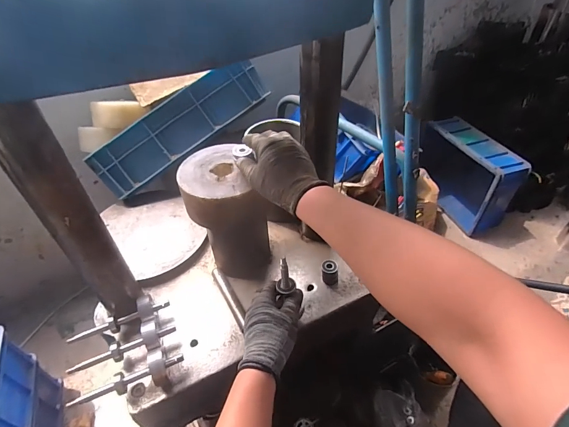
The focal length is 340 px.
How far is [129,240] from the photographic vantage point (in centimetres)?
72.0

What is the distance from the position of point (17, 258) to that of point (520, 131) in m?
1.804

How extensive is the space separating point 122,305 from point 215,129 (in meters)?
0.421

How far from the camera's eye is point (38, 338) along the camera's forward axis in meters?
1.051

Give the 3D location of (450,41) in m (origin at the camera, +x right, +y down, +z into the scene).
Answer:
(0.692, -0.718, 1.431)

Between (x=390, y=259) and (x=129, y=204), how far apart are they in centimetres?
65.1

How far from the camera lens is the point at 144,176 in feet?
2.546

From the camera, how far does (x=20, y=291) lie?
1.116 m

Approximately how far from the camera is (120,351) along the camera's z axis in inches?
20.83

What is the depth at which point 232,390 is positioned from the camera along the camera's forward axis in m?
0.436

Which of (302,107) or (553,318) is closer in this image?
(553,318)

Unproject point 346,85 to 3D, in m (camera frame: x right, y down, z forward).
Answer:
(0.233, -0.479, 1.289)

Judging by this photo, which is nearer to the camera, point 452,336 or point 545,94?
point 452,336

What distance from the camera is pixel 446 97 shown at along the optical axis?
1.516 meters

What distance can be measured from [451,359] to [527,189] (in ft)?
4.207

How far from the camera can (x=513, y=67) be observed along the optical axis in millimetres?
1279

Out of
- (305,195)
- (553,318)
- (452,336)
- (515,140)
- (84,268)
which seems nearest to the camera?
(553,318)

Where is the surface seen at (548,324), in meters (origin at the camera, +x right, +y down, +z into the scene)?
(0.193, 0.081, 0.250)

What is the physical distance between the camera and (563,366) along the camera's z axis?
0.227 m

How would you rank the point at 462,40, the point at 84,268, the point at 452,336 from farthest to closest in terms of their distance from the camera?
the point at 462,40 > the point at 84,268 > the point at 452,336

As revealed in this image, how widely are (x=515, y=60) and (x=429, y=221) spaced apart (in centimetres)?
67.9

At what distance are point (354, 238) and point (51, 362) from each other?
3.483ft

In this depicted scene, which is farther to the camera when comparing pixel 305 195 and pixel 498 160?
pixel 498 160
